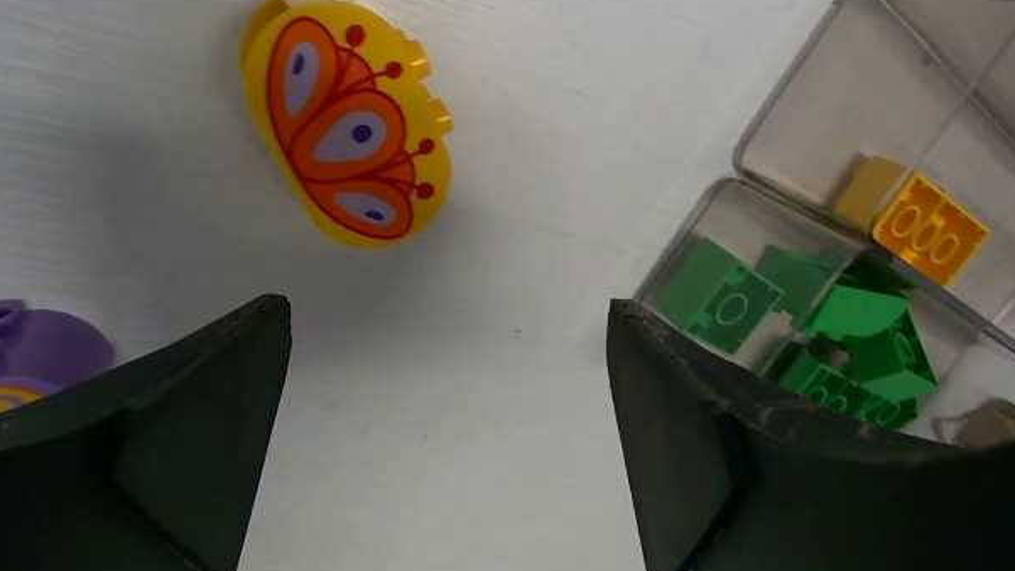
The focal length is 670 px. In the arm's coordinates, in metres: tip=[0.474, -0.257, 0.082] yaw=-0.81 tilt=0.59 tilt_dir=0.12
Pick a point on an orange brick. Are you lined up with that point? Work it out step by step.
Orange brick: pixel (922, 227)
Going straight down, the gripper lands at: (405, 256)
Gap right in the picture ≈ 0.209 m
Gap up in the picture ≈ -0.026 m (measured parallel to the ground, though from here the point appears above the landing spot)
Picture right, in the arm's axes = (cos(yaw), sin(yaw)) = (cos(-0.81), sin(-0.81)) = (0.689, -0.724)
Picture up, in the arm's axes = (-sin(yaw), cos(yaw)) = (0.724, 0.689)
Move = gap right × picture right + gap up × picture up = 0.209 × (0.689, -0.724) + (-0.026) × (0.724, 0.689) = (0.125, -0.169) m
Target = tip + move = (0.474, -0.257) + (0.125, -0.169) = (0.599, -0.426) m
Distance to move = √(0.125² + (-0.169)²) = 0.210 m
Lined up (within 0.02 m)? 0.210 ≥ 0.02, so no
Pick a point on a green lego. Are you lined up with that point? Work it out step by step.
Green lego: pixel (711, 298)
Going straight down, the gripper lands at: (405, 256)
Gap right in the picture ≈ 0.108 m
Gap up in the picture ≈ -0.037 m
Picture right, in the arm's axes = (cos(yaw), sin(yaw)) = (cos(-0.81), sin(-0.81)) = (0.689, -0.724)
Picture up, in the arm's axes = (-sin(yaw), cos(yaw)) = (0.724, 0.689)
Move = gap right × picture right + gap up × picture up = 0.108 × (0.689, -0.724) + (-0.037) × (0.724, 0.689) = (0.048, -0.104) m
Target = tip + move = (0.474, -0.257) + (0.048, -0.104) = (0.522, -0.361) m
Distance to move = √(0.048² + (-0.104)²) = 0.115 m
Lined up (within 0.02 m)? 0.115 ≥ 0.02, so no
